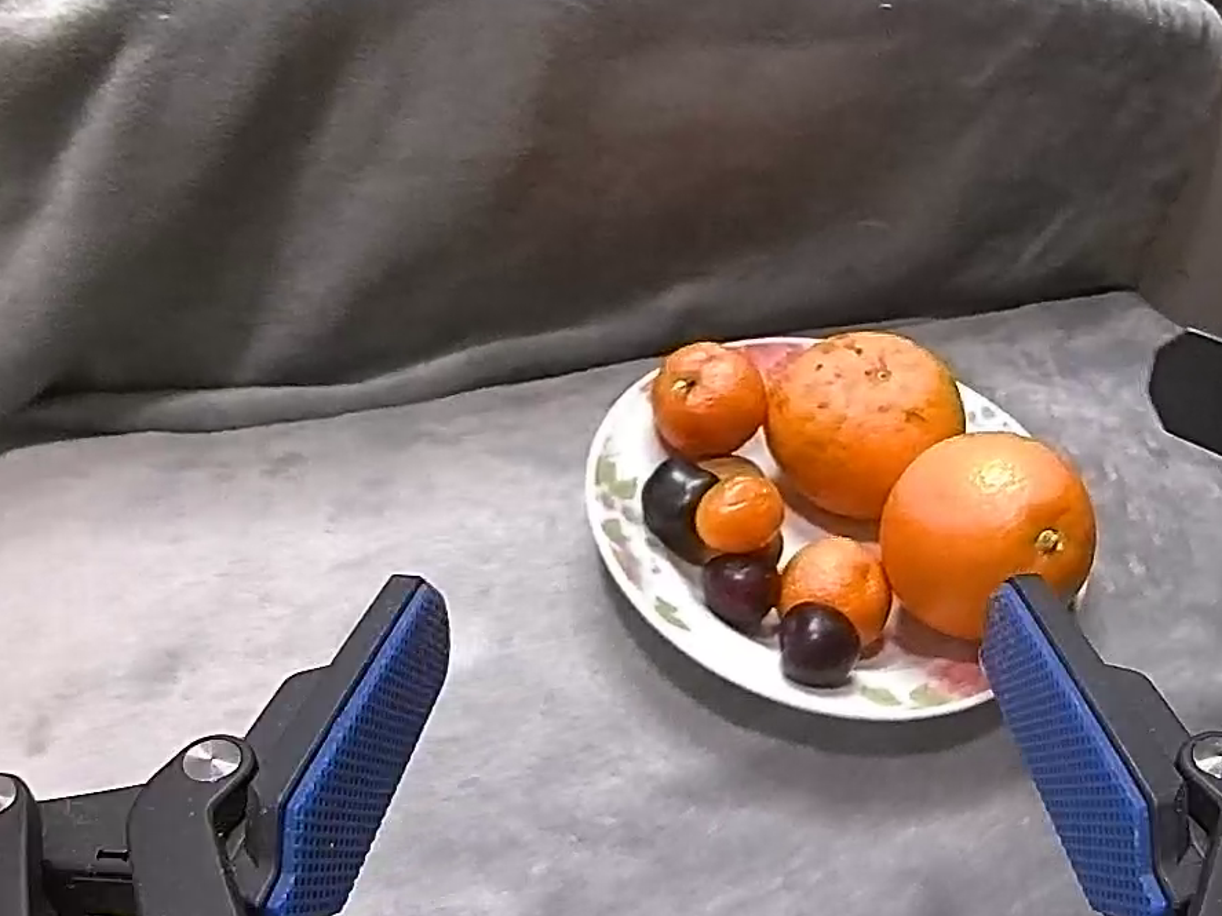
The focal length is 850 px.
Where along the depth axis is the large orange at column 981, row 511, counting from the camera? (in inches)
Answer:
8.9 in
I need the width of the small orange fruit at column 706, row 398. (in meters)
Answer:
0.040 m
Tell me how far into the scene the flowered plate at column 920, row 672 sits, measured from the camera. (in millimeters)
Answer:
243 mm
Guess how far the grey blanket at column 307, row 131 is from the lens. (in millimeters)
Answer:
280 mm
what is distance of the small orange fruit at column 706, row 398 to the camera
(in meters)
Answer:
0.292 m
